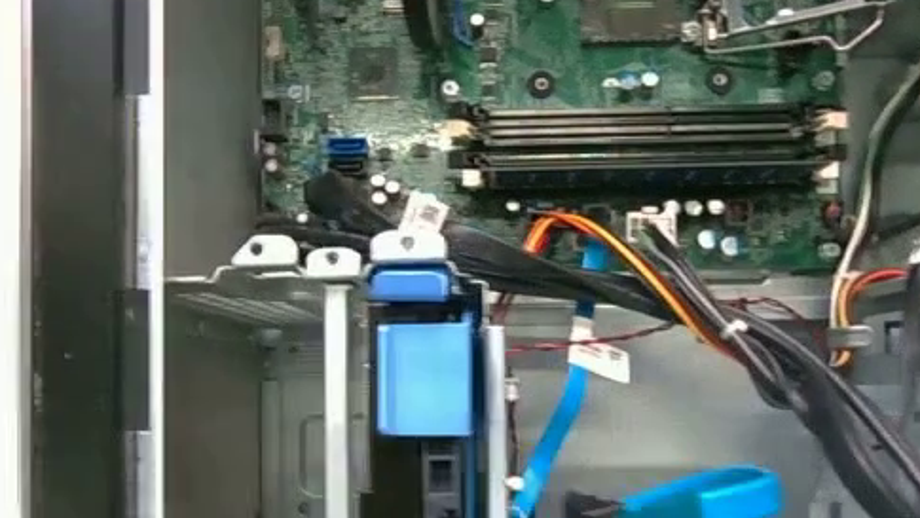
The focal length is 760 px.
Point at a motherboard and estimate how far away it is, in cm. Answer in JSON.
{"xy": [507, 57], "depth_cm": 32.0}
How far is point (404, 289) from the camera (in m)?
0.173
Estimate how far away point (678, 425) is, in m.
0.330
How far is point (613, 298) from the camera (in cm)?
26.6
